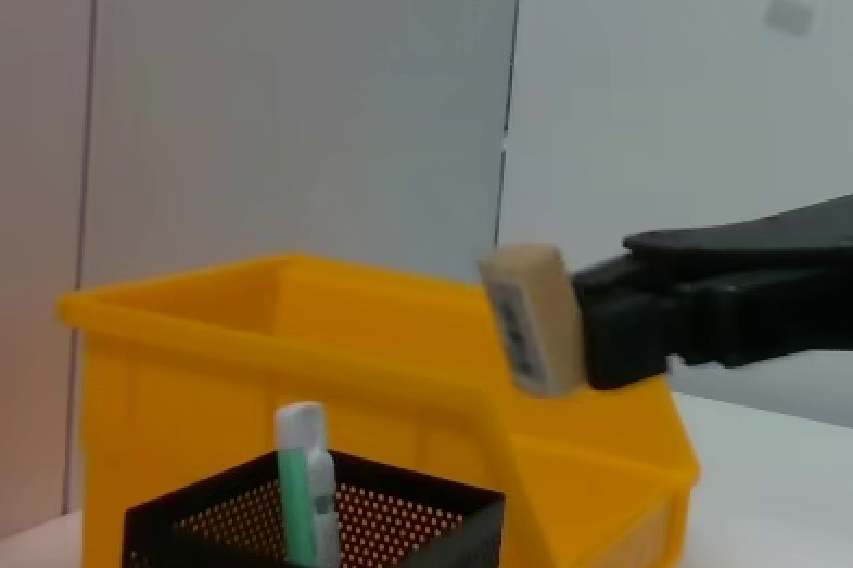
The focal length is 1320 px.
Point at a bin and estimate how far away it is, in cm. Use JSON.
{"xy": [194, 356], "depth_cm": 47.4}
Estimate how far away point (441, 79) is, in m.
0.859
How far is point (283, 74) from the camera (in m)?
0.700
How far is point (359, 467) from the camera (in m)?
0.377
